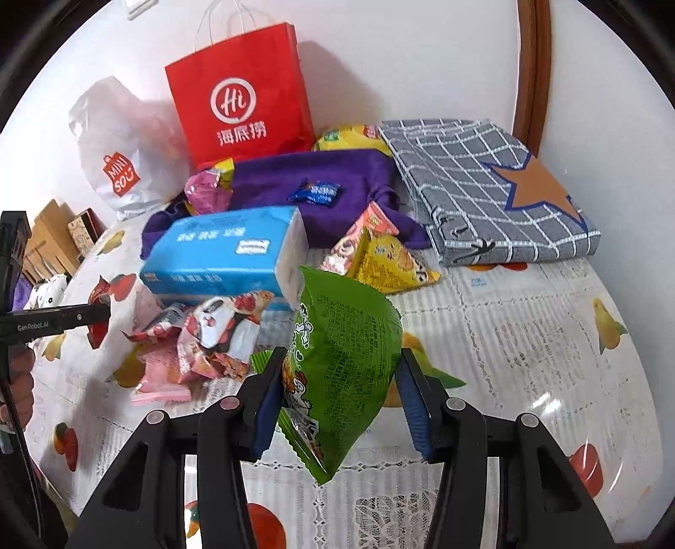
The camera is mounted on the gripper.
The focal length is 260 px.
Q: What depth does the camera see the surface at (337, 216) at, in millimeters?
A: Roughly 251 mm.
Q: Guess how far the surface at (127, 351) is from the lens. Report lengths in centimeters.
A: About 20.2 cm.
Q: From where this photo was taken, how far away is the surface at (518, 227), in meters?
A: The camera is 0.240 m from the surface at (518, 227).
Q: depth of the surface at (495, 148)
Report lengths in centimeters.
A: Roughly 33.8 cm.
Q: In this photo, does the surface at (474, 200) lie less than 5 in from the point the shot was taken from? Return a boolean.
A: false
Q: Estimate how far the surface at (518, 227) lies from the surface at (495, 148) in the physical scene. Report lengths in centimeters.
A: Around 20.4 cm, point to point.
